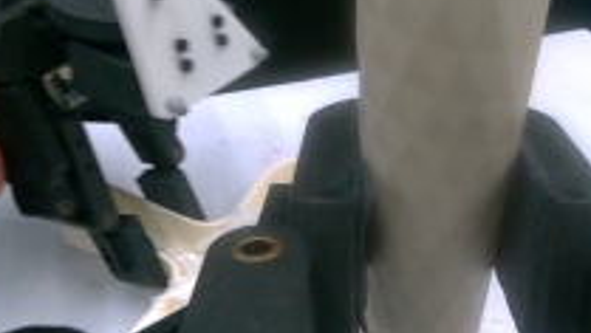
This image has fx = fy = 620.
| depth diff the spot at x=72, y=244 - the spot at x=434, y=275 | 8.5 inches |
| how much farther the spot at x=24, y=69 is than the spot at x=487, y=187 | 5.2 inches |
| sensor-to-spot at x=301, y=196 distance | 3.1 inches |
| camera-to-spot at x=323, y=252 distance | 3.1 inches |
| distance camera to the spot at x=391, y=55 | 2.9 inches |
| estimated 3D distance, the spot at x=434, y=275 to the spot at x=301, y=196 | 1.1 inches |
